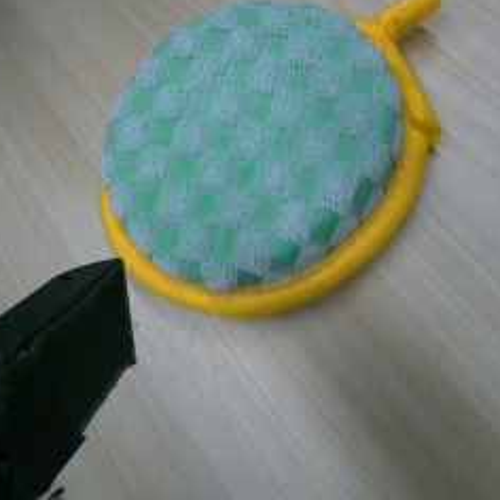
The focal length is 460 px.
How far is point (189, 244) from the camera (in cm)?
15.4
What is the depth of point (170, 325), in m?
0.172
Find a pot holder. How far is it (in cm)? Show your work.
Pixel: (274, 132)
Edge pixels: (104, 153), (426, 153)
Size in pixels = 426 - 104 = 322 px
True size: about 11.8 cm
Depth = focal length * true size / size in pixels = 460 * 11.8 / 322 = 16.9 cm
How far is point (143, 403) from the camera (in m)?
0.166
